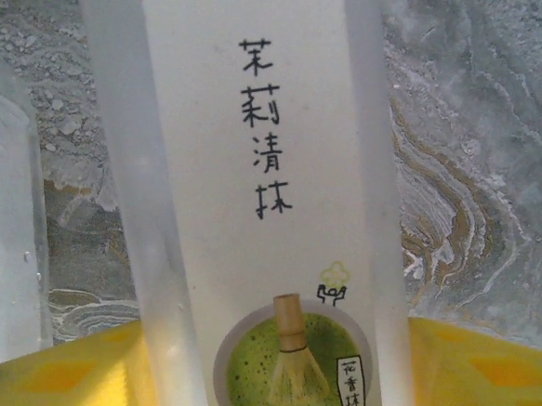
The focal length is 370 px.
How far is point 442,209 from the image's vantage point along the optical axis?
127 mm

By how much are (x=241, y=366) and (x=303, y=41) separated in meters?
0.061

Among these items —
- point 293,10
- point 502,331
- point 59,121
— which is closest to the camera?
point 293,10

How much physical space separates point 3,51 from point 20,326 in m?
0.088

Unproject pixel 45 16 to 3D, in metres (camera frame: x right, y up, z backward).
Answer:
(-0.068, 0.056, -0.110)

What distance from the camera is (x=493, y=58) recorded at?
121 mm

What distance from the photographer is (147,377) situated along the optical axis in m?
0.078

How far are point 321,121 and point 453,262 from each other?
0.092 metres

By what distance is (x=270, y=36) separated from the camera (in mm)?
64

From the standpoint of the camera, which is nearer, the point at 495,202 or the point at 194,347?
the point at 194,347

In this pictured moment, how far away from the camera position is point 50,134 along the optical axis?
11.4 centimetres

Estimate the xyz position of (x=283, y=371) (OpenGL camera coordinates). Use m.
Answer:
(0.002, -0.032, -0.069)

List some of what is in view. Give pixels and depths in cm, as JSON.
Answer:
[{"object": "frosted matcha-label bottle", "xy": [262, 164], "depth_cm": 6.5}]

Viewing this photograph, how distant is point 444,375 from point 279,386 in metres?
0.031

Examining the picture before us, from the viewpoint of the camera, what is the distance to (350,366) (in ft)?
0.232

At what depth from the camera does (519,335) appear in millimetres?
135

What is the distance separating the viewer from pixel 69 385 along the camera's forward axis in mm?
64

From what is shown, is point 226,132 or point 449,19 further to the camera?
point 449,19
